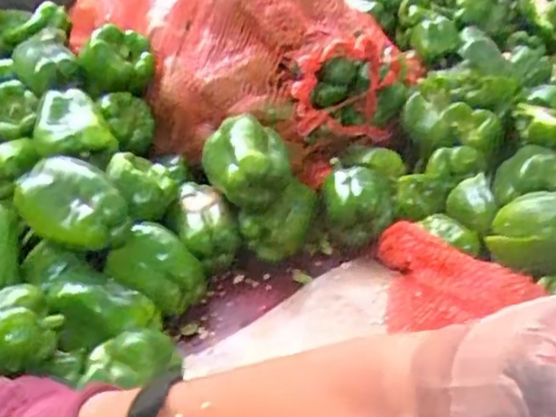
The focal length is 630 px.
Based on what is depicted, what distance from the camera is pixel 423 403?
11.55 inches

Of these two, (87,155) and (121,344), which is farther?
(87,155)

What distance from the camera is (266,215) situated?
74.1cm

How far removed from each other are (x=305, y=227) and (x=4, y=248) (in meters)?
0.33

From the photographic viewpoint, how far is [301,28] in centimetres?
88.9

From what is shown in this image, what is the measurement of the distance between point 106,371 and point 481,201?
1.438 feet

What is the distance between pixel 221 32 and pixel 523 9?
0.60m

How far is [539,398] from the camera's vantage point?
24.7 centimetres

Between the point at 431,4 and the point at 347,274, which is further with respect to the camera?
the point at 431,4

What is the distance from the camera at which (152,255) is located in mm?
703

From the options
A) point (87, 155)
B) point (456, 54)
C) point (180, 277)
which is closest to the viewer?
point (180, 277)

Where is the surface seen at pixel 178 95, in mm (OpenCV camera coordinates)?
(-134, -152, 851)

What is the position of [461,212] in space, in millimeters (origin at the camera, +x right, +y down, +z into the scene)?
(208, 5, 720)

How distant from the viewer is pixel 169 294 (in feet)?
2.20

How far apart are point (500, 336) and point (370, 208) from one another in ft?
1.67

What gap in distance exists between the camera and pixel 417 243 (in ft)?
2.27

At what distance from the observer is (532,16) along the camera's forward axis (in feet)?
3.75

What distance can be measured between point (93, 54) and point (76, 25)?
30.8 centimetres

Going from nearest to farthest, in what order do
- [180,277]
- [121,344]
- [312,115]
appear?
[121,344] < [180,277] < [312,115]

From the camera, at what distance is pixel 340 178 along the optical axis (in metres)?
0.77

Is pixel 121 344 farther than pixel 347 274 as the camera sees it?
No

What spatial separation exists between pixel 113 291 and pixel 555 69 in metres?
0.83

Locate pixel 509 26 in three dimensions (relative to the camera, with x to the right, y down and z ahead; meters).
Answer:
(0.412, -0.324, 1.131)
